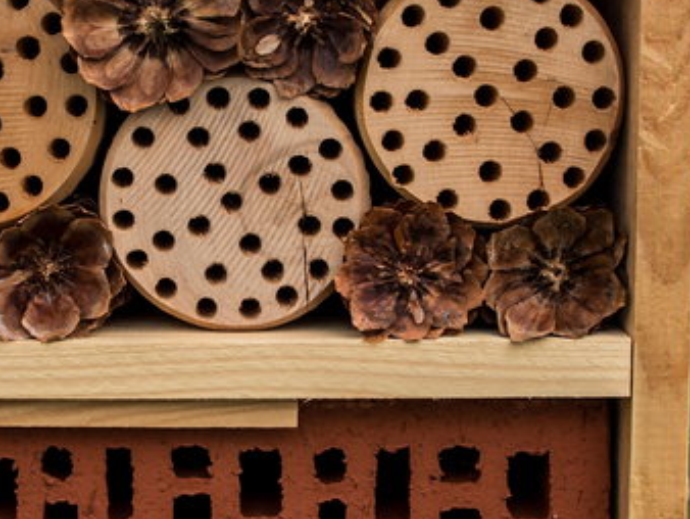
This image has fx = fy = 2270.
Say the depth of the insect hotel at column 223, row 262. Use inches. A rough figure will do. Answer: 29 in
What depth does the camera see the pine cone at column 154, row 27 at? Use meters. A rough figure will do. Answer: 0.71 m
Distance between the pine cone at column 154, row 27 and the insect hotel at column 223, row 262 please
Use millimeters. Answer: 80 mm
